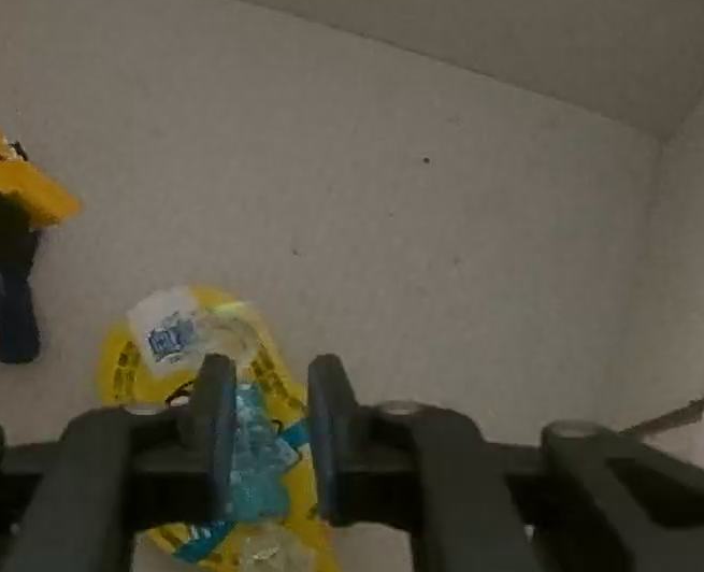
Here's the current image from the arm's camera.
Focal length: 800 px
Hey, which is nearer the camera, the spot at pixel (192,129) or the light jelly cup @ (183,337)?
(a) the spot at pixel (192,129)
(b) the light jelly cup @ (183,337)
b
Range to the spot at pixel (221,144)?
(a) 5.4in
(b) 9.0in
b
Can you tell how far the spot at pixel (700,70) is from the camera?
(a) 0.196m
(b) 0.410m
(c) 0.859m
a
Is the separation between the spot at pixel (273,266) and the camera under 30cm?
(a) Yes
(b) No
a
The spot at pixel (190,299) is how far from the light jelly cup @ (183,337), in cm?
1.0cm
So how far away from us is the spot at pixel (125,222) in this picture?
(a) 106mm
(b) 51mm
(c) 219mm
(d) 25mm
c
